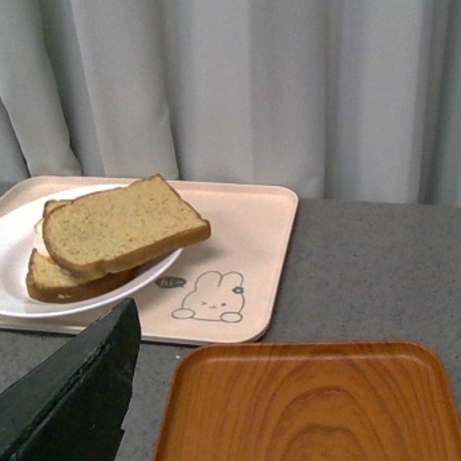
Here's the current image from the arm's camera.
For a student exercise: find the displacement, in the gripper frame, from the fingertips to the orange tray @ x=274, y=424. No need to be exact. 3 cm to the left, 29 cm down and 19 cm forward in the hand's frame.
